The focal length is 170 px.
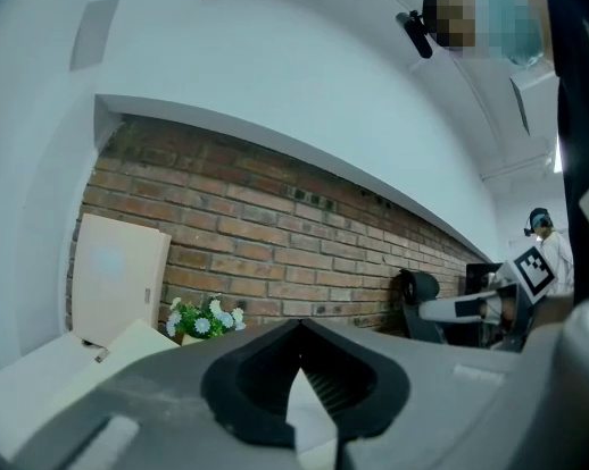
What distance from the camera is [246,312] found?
0.50m

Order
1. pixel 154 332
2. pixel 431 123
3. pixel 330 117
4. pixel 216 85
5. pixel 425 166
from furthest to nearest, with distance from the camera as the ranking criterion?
pixel 431 123
pixel 425 166
pixel 330 117
pixel 216 85
pixel 154 332

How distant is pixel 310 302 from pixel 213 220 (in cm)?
42.8

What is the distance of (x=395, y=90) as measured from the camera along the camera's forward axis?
0.81 m

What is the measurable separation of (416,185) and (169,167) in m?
1.03

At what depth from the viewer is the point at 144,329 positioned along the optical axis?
0.28 meters

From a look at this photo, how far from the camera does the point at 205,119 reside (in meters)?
0.41

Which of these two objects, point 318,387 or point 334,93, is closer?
point 318,387

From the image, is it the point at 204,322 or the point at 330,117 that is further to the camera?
the point at 330,117

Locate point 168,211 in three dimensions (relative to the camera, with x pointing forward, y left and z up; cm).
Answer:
(44.1, 37.2, 6.8)

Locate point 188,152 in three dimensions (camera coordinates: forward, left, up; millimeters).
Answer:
(476, 347, 269)

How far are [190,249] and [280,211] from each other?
1.016 feet

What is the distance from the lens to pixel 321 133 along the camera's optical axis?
1.673ft

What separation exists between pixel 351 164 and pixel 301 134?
200 mm

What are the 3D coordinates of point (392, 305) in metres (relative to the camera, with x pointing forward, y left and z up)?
(0.763, -0.492, -0.359)

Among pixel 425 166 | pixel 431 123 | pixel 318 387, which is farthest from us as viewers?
pixel 431 123

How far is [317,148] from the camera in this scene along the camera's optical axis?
0.50 meters

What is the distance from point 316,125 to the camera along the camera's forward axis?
50.7 cm

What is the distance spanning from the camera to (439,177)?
0.88 m

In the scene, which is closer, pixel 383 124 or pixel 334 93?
pixel 334 93

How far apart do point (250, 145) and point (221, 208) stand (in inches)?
10.01

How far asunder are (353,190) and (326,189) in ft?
0.47

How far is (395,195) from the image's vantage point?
2.327ft
